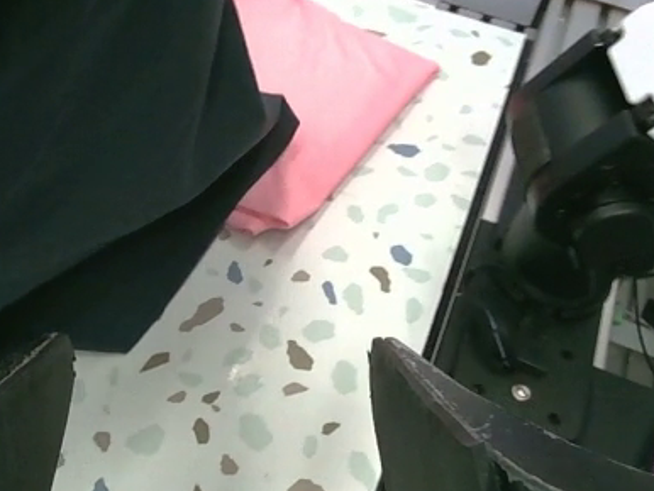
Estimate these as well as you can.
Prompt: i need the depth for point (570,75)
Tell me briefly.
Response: Close to 12.3in.

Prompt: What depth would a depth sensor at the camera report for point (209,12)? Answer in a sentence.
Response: I'd estimate 9.2in.

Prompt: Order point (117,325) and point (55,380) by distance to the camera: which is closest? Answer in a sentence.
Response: It looks like point (55,380) is nearer.

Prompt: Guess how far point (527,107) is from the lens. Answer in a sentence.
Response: It's 13.0in away.

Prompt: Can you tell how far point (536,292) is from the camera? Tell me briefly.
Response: Looks like 14.7in.

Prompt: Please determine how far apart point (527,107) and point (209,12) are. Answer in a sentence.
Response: My estimate is 6.7in.

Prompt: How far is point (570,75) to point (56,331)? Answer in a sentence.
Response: I'd say 11.1in.

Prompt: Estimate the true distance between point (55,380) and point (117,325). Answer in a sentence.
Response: The distance is about 9.2in.

